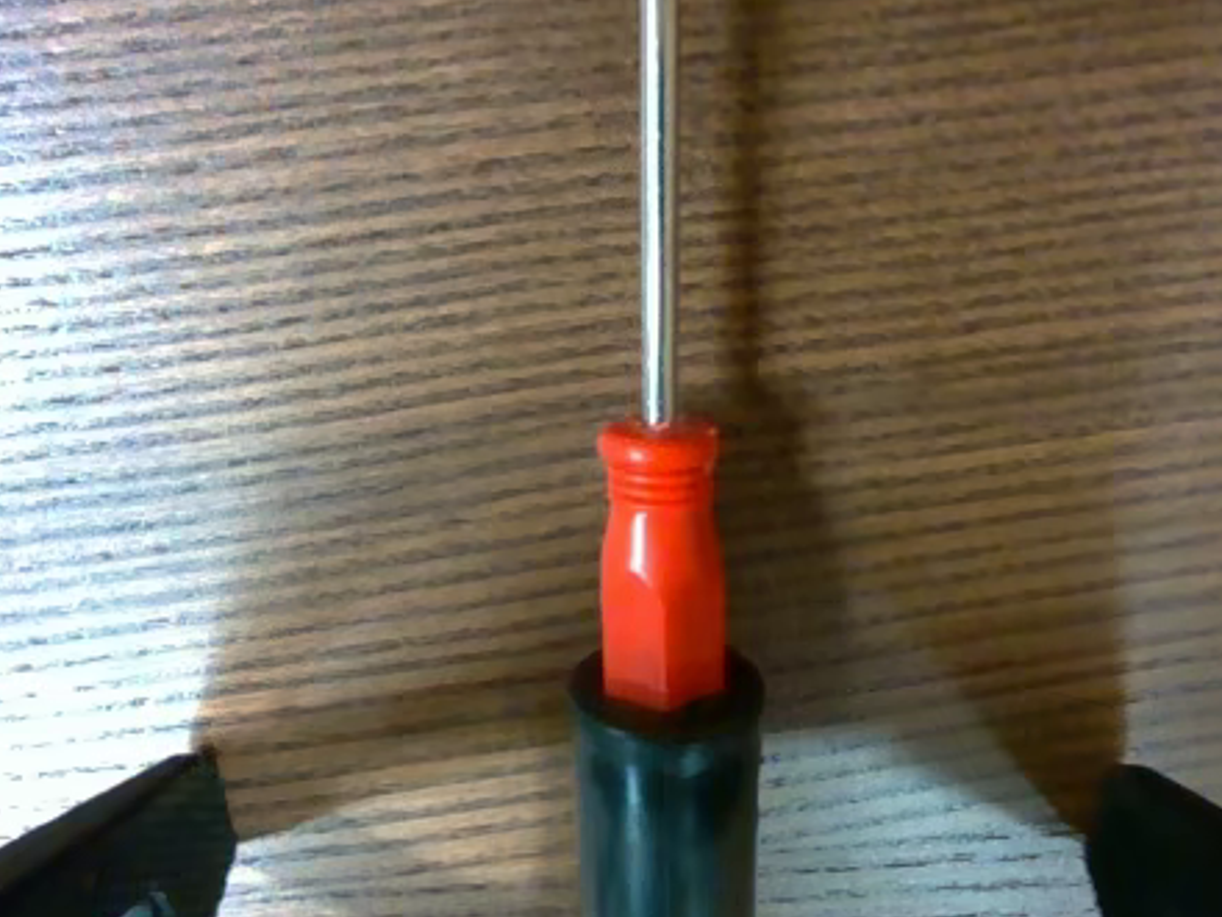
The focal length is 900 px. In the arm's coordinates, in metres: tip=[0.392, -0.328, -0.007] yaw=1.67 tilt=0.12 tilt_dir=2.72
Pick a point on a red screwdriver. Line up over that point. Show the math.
Red screwdriver: at (665, 690)
Where the gripper would land: (659, 805)
Gap right in the image ≈ 0.000 m
Gap up in the image ≈ 0.021 m
Image right, in the arm's axes = (cos(yaw), sin(yaw)) = (cos(1.67), sin(1.67)) = (-0.099, 0.995)
Image up, in the arm's axes = (-sin(yaw), cos(yaw)) = (-0.995, -0.099)
Move = gap right × image right + gap up × image up = 0.000 × (-0.099, 0.995) + 0.021 × (-0.995, -0.099) = (-0.021, -0.002) m
Goal = tip + move = (0.392, -0.328) + (-0.021, -0.002) = (0.371, -0.330) m
Distance to move = √((-0.021)² + (-0.002)²) = 0.021 m
Lined up before moving (within 0.02 m)? 0.021 ≥ 0.02, so no
